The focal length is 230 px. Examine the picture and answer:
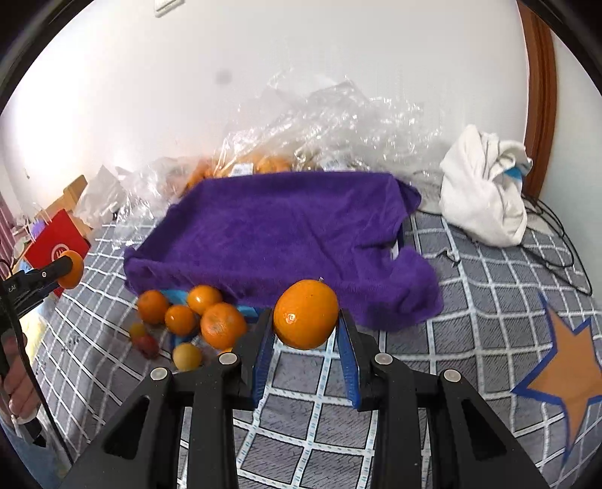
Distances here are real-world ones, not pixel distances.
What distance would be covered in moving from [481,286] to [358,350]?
19.4 centimetres

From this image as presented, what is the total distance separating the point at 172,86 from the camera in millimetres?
380

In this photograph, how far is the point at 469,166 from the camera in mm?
222

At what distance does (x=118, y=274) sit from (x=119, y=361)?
0.540 ft

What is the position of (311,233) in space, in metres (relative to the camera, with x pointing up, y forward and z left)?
(0.027, 0.278, -0.007)

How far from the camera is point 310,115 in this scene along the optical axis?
0.384 metres

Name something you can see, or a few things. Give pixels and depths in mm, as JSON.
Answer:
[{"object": "purple cloth", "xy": [278, 233], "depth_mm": 288}, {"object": "small yellow fruit", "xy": [187, 356], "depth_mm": 166}]

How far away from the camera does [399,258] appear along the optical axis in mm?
194

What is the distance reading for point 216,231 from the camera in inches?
12.35

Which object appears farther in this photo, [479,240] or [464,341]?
[479,240]

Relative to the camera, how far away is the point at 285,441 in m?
0.127

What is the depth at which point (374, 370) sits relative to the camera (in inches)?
2.83

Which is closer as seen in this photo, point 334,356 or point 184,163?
point 334,356

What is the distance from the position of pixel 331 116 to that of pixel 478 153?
26.6cm

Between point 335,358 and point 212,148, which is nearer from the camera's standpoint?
point 335,358

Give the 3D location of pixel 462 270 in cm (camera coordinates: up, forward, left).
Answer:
(-1.4, 19.7, -16.0)

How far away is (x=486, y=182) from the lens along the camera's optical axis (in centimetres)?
20.0

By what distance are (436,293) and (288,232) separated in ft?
0.604
